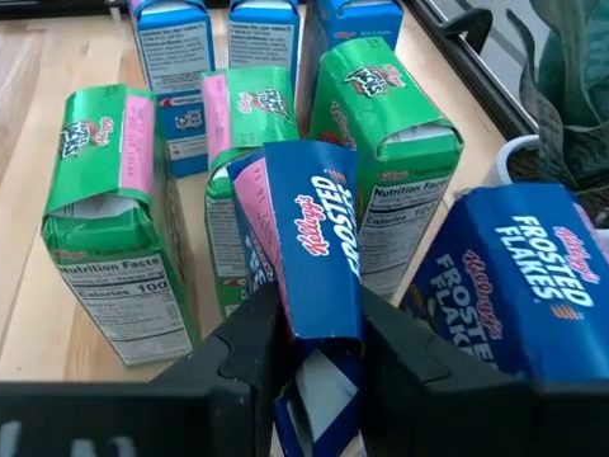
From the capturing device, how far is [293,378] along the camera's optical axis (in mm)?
82

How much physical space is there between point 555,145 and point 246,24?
0.20 metres

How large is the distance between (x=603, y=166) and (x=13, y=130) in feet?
1.54

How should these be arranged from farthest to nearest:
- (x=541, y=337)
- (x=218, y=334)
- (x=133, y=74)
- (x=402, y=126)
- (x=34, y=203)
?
(x=133, y=74) > (x=34, y=203) > (x=402, y=126) > (x=541, y=337) > (x=218, y=334)

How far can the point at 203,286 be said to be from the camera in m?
0.26

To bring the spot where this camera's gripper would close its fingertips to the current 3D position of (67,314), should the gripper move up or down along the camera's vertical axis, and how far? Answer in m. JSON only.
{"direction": "down", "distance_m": 0.039}

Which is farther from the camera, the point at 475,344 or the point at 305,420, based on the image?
the point at 475,344

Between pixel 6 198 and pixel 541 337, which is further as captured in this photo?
pixel 6 198

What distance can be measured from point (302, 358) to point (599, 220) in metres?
0.28

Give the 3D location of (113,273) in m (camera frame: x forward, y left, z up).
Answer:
(0.144, 0.070, -0.016)

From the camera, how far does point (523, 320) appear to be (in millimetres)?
110

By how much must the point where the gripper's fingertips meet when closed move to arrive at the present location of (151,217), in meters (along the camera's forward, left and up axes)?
(0.025, 0.052, 0.023)

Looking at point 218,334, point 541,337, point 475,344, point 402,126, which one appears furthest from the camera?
point 402,126

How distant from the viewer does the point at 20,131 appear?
1.198ft

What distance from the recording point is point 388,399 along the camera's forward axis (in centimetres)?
7.6

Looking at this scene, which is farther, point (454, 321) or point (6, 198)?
point (6, 198)

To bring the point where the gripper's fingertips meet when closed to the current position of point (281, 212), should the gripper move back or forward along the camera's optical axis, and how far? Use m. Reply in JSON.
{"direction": "back", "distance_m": 0.019}

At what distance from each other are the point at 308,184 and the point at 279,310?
29mm

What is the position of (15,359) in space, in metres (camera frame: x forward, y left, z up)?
(0.243, 0.183, -0.083)

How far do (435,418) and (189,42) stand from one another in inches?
9.31

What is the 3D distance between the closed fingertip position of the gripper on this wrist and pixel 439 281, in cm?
6.1

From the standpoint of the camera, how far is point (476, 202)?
0.13 m

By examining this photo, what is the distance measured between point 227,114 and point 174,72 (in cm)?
12.4

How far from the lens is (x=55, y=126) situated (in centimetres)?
37.2

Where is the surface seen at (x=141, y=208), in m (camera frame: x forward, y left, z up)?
(0.130, 0.053, 0.006)

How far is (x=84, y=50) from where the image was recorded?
451mm

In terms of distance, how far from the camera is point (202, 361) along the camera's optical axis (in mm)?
63
